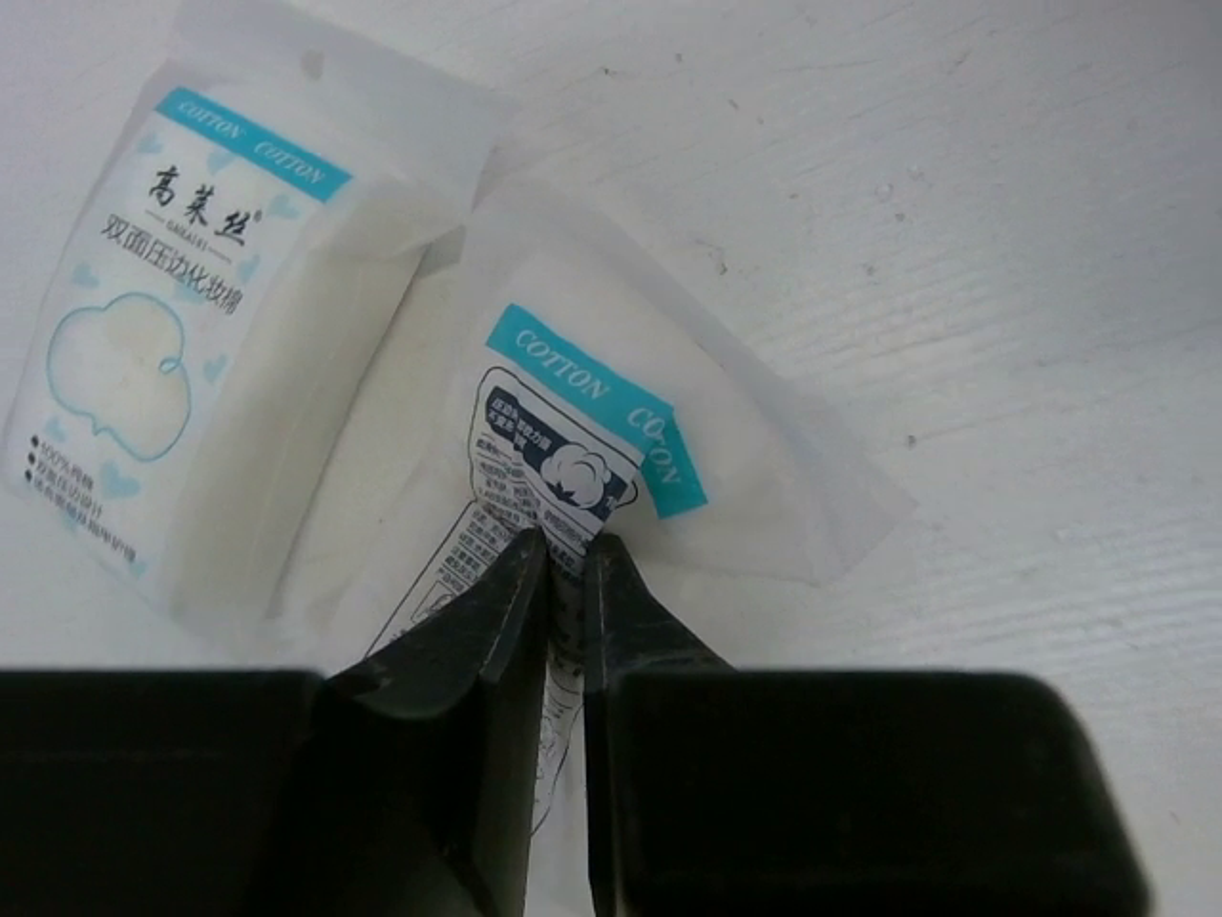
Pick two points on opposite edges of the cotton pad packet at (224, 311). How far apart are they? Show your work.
Physical span ~ 15.1 cm
Edge pixels: (102, 560), (360, 38)
Span in the image = sqrt((360 - 102)**2 + (560 - 38)**2) = 582 px
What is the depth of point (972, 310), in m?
0.173
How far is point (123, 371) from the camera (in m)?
0.185
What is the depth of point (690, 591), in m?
0.193
